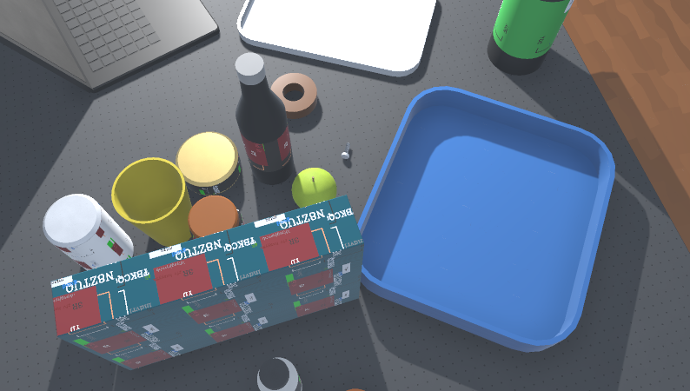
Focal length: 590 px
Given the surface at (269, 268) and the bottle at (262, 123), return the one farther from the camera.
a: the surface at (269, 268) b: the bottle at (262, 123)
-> b
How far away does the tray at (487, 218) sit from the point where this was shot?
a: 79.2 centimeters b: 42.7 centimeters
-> a
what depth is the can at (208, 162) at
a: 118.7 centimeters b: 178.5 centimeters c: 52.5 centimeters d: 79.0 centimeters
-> d
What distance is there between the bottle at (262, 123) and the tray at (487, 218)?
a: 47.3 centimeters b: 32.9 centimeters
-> b
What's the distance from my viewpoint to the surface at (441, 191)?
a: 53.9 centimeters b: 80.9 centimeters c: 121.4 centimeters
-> b
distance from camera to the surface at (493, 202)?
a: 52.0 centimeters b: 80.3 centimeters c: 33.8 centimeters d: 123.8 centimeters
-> b
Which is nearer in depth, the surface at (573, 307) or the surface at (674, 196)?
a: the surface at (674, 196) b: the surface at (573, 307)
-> b
